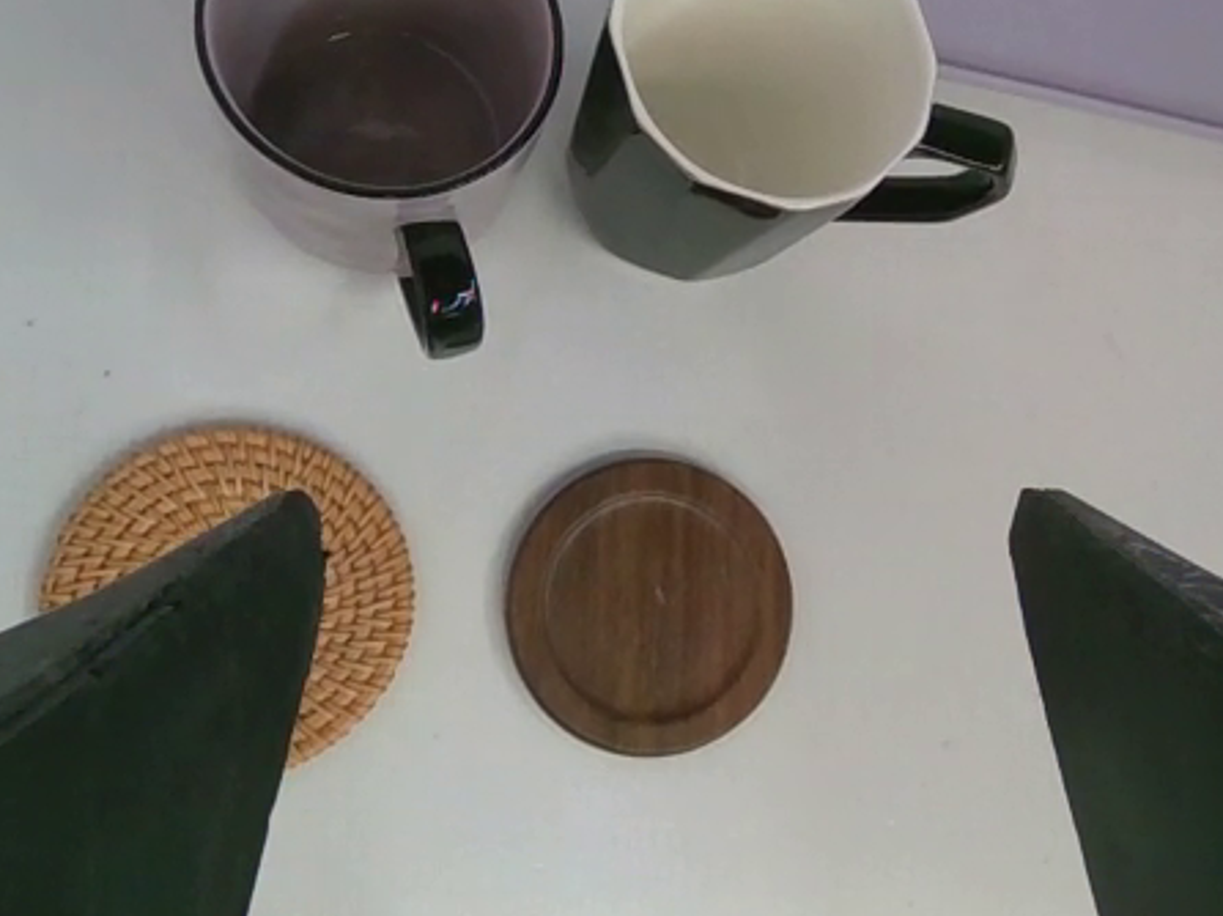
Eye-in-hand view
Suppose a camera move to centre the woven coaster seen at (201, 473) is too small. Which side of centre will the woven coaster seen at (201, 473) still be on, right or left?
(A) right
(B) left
(B) left

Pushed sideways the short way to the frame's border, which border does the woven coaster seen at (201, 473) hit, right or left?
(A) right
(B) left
(B) left

